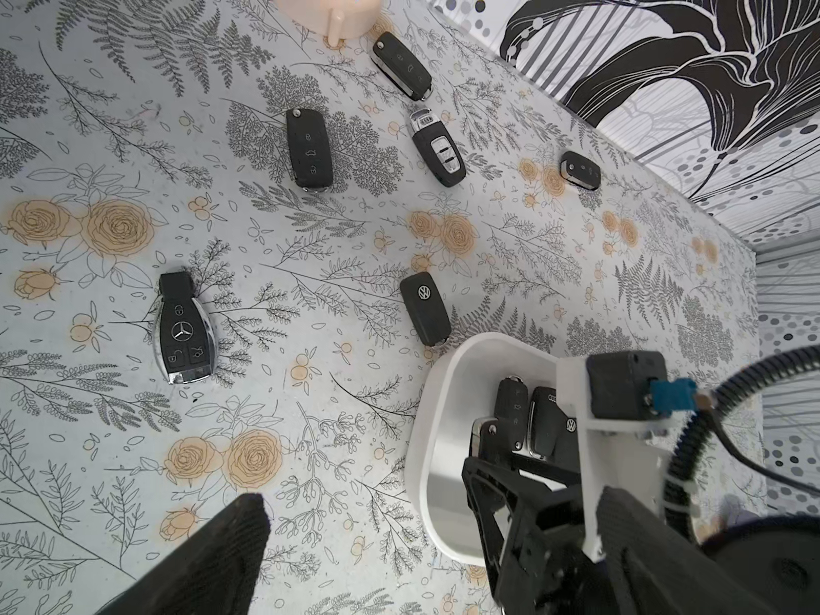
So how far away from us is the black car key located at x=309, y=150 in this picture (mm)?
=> 297
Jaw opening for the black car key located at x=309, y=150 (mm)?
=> 34
